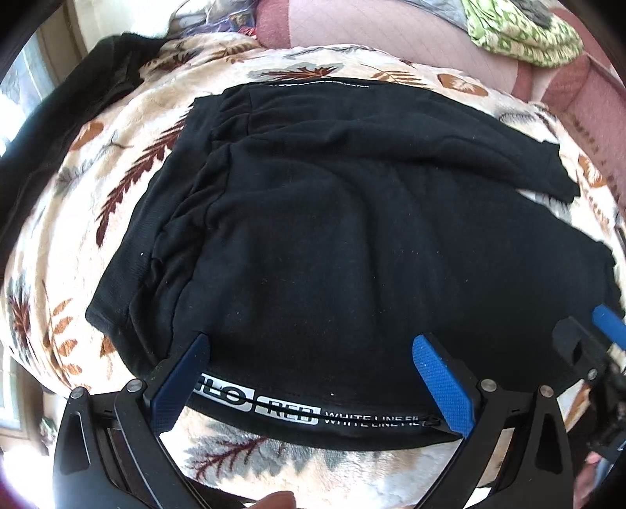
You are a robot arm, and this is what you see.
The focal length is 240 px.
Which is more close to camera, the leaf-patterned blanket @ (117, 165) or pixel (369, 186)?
pixel (369, 186)
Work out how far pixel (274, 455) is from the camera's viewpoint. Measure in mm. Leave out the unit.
89
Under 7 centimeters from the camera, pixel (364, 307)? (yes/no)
no
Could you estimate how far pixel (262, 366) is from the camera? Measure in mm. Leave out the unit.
98
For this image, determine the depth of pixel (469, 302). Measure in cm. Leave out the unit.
11.1
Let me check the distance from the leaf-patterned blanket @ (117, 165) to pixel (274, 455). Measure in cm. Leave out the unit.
27.8
